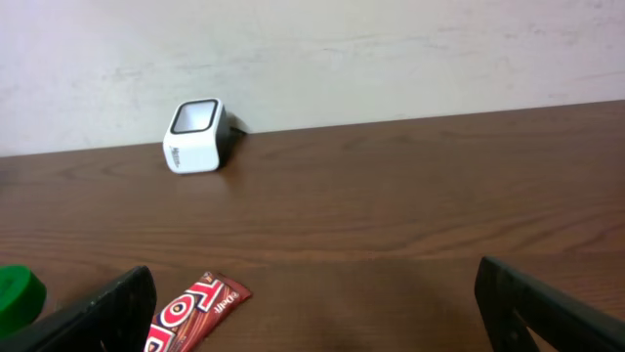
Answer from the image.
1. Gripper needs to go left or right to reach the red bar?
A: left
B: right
A
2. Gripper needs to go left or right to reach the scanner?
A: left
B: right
A
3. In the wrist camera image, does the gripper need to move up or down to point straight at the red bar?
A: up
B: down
B
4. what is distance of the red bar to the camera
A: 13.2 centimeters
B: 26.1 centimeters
B
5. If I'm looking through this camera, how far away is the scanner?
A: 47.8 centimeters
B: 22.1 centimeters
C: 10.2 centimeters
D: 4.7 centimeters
A
